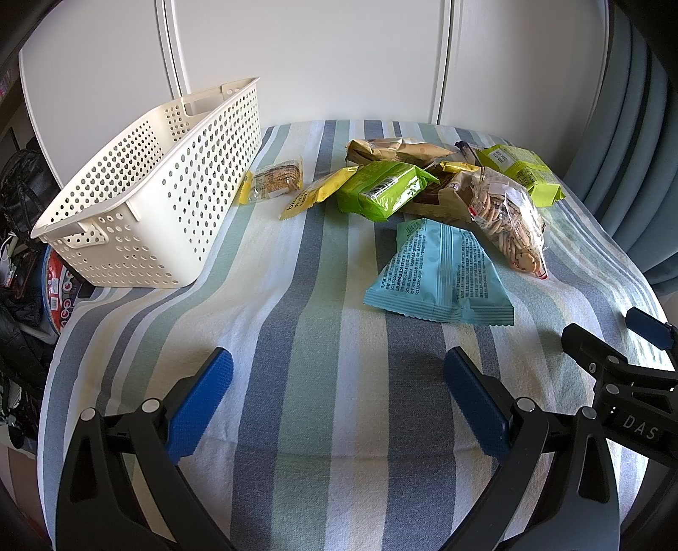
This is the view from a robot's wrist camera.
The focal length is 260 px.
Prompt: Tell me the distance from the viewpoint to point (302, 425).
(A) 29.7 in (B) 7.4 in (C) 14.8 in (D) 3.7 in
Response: (D)

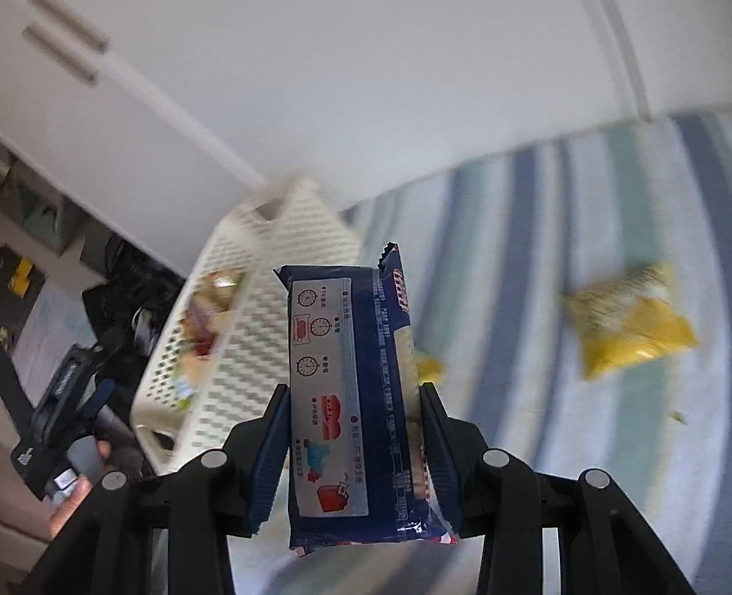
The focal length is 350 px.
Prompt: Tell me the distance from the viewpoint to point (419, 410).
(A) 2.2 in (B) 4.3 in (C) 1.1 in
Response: (B)

